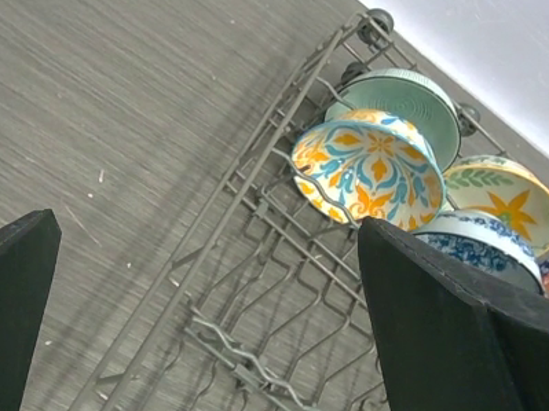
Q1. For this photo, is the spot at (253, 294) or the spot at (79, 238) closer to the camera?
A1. The spot at (79, 238) is closest.

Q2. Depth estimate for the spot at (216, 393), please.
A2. Depth: 14.7 inches.

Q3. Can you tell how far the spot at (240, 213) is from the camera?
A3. I'd say 17.0 inches.

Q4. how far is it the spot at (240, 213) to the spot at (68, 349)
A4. Around 6.6 inches.

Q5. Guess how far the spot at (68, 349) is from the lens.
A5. Approximately 12.9 inches.

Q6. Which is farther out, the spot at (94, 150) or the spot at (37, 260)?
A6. The farther one is the spot at (94, 150).

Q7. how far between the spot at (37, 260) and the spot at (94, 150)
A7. It's about 10.4 inches.

